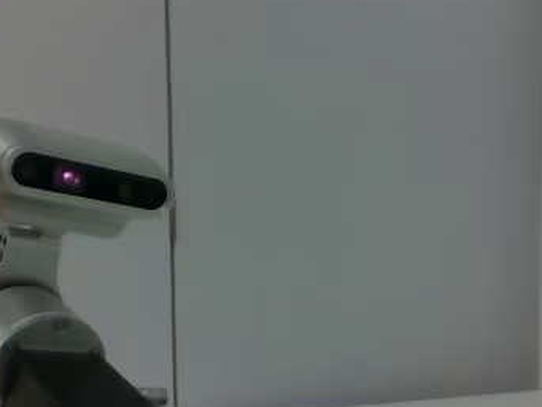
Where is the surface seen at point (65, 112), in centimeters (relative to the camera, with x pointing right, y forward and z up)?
(-16.2, 77.1, 7.2)

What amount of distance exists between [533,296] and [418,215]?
0.522 feet

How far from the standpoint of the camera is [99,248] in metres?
0.788

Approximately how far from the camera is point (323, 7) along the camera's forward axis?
844 millimetres

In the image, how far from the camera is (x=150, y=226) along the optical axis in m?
0.802

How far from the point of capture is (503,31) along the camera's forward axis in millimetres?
917

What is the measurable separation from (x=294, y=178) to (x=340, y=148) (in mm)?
52

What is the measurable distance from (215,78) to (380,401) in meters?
0.338

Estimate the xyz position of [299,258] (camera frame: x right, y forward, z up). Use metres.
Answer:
(0.026, 0.856, -0.049)

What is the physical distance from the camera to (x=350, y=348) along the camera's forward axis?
88.3cm

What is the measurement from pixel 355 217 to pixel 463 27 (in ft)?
0.662

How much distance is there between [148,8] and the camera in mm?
787

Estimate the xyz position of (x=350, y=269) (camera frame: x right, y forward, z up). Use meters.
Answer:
(0.073, 0.877, -0.060)

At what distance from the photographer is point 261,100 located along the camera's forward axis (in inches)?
32.67

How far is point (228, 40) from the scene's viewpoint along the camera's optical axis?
2.671ft

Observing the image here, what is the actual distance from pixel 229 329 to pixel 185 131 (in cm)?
17.7

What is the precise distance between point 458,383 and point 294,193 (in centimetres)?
25.9

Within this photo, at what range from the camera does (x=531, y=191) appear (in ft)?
3.105
